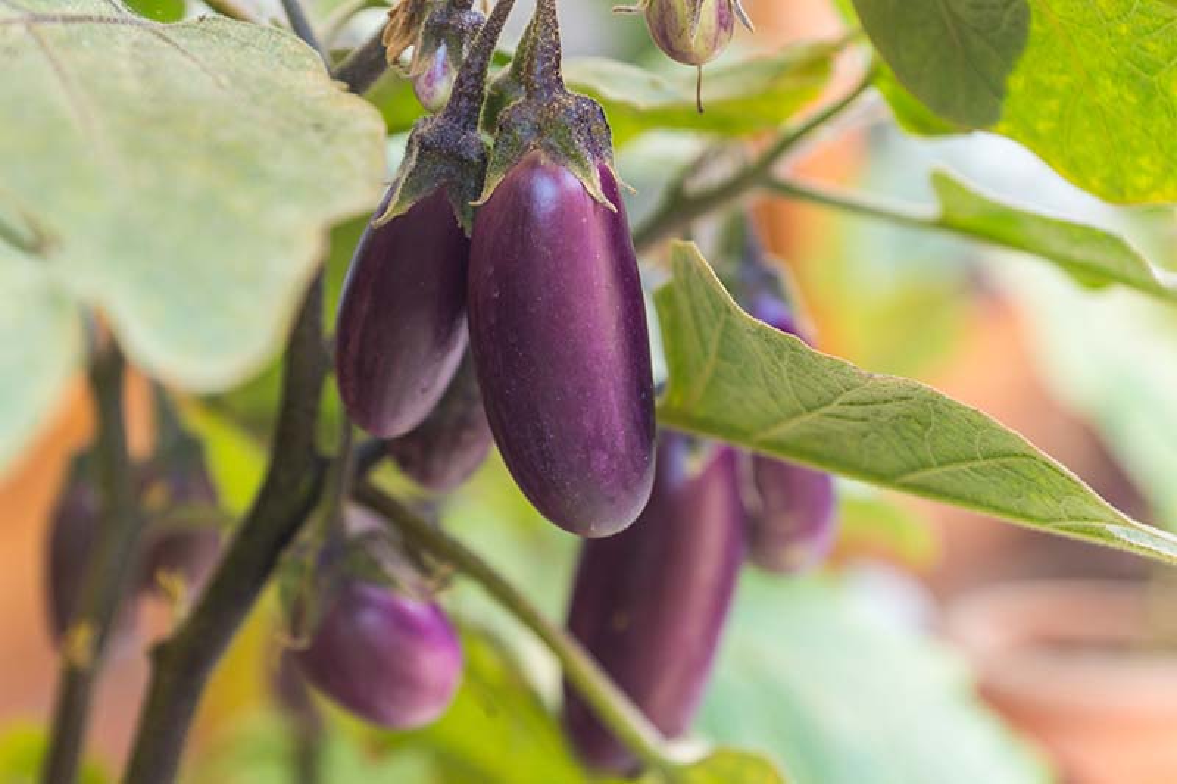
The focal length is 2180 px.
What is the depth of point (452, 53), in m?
0.482
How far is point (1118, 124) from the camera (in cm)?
52.0
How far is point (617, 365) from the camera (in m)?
0.461
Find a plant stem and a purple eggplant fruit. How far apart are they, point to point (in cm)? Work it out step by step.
Plant stem: at (537, 624), depth ≈ 57.1 cm
Purple eggplant fruit: at (564, 344), depth ≈ 45.5 cm
Difference in the image plane ≈ 7.1 cm
Depth difference = 57.1 − 45.5 = 11.6 cm
Distance = √(difference in the image plane² + depth difference²) = √(7.1² + 11.6²) = 13.6 cm
